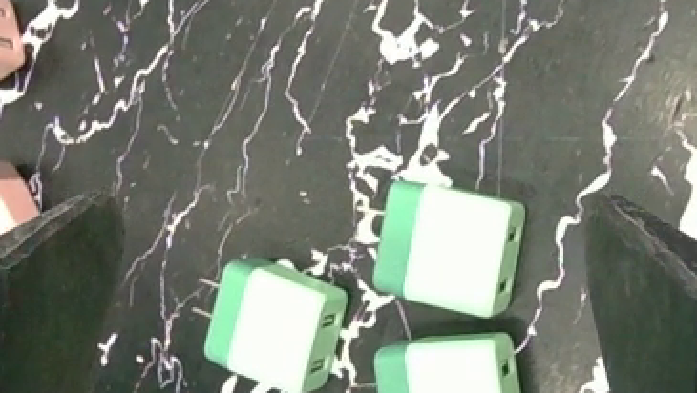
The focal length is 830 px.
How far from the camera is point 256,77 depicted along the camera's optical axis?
0.357 m

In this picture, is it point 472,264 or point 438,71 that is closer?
point 472,264

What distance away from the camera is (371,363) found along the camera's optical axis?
33.0 centimetres

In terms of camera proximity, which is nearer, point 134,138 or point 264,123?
point 264,123

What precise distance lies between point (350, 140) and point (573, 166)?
91 mm

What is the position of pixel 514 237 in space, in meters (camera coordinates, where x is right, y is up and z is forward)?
(0.059, -0.014, 0.293)

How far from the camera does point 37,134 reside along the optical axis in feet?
1.371

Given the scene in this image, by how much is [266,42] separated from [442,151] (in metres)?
0.095

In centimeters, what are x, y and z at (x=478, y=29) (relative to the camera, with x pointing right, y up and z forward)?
(5.0, 6.4, 31.0)

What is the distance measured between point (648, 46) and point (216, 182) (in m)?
0.189

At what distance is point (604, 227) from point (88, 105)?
0.319 meters

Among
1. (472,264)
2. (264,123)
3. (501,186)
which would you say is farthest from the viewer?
(264,123)

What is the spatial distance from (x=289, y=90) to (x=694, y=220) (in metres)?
0.168

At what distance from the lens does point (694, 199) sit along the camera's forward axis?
0.898 feet

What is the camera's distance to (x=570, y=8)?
29.3cm

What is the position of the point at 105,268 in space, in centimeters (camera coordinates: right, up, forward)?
(-4.2, -1.2, 14.7)

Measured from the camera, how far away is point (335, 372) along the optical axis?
0.338 metres

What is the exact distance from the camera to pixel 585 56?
291 millimetres

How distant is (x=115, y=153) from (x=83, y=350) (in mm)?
268

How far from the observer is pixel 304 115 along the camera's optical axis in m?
0.345

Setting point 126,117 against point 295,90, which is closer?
point 295,90

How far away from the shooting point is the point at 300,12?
1.137 feet

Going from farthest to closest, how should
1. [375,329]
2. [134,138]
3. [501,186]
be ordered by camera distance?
[134,138] → [375,329] → [501,186]
